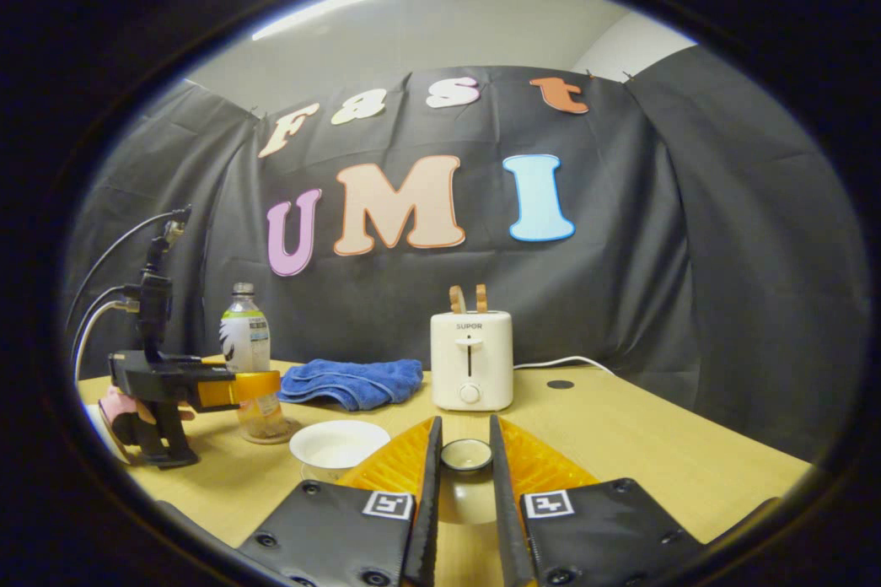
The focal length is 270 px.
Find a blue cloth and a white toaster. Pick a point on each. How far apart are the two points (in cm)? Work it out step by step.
Blue cloth: pixel (372, 385), depth ≈ 44.5 cm
White toaster: pixel (473, 334), depth ≈ 41.7 cm
Difference across the image ≈ 21.2 cm
Depth difference = 44.5 - 41.7 = 2.8 cm
Distance = √(difference across the image² + depth difference²) = √(21.2² + 2.8²) = 21.4 cm
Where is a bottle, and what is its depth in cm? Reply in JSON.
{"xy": [244, 325], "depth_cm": 23.9}
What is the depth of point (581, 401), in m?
0.445
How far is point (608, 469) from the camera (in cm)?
21.7
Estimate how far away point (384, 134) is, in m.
0.744
